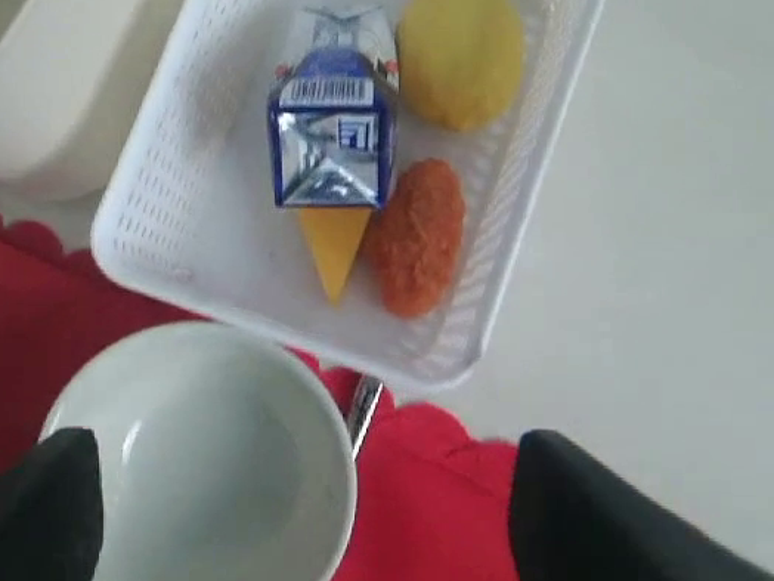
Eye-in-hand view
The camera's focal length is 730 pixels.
Query: how far sideways is the carton located at (x=333, y=130) from the tool tip
Report lengths in cm.
Result: 1.1 centimetres right
Query: What forward distance along the gripper's pointing direction separates the fingertips from the carton located at (x=333, y=130)? Report lengths in cm.
Result: Approximately 17.1 centimetres
Query: Would the jaws have to travel up or down in the wrist-cam image to be aimed directly at the carton located at (x=333, y=130)?
Result: Up
